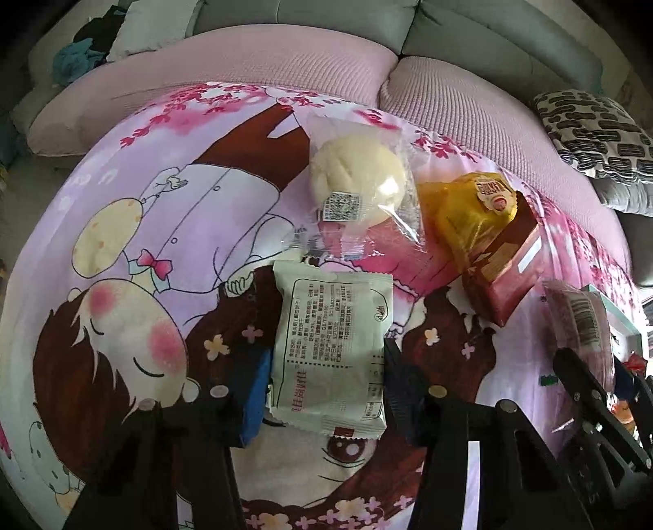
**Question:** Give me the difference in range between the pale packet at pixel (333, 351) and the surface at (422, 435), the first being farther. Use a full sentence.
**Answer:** Relative to the surface at (422, 435), the pale packet at pixel (333, 351) is further back by 4.1 centimetres.

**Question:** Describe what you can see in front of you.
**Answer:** Several wrapped packets, including a round pale item in clear plastic, lie on a surface covered with a cartoon print of brown-haired characters. Behind it is a grey and pink sofa with cushions. Black gripper parts reach in from the bottom and right edges of the view.

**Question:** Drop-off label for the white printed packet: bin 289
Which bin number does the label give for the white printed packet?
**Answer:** The label gives bin 289.

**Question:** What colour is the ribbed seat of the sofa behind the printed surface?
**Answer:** The ribbed seat is pink.

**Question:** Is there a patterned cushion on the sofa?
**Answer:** Yes, on the right.

